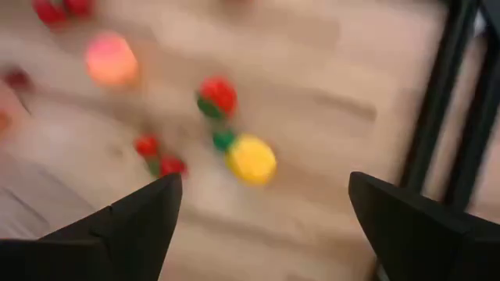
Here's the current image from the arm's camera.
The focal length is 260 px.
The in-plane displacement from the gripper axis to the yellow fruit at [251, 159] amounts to 8 millimetres left and 55 millimetres down.
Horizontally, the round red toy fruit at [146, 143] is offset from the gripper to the left.
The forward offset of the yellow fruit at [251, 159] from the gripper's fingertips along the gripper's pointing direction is 141 millimetres.
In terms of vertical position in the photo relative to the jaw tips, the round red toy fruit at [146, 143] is further up.
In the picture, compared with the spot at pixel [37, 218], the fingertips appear higher.
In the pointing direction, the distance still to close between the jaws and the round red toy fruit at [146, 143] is 172 millimetres.
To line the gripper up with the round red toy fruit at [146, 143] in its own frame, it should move 126 millimetres left and 49 millimetres down.
